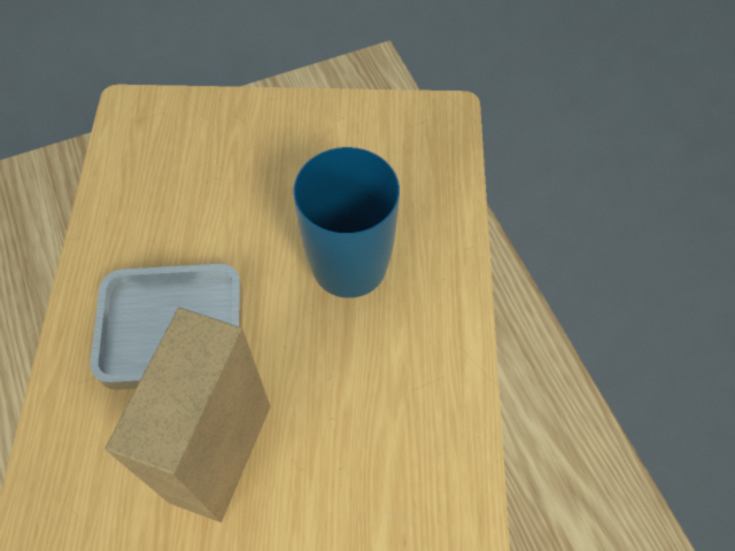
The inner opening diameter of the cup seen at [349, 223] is 2.6 in.
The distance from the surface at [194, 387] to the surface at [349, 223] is 8.8 in.
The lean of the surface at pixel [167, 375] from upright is 90°.
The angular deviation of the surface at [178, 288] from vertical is 90°.
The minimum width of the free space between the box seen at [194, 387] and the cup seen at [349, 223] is 3.5 in.
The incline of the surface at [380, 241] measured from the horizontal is 89°.
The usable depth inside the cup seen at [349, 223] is 3.8 in.
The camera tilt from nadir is 28°.
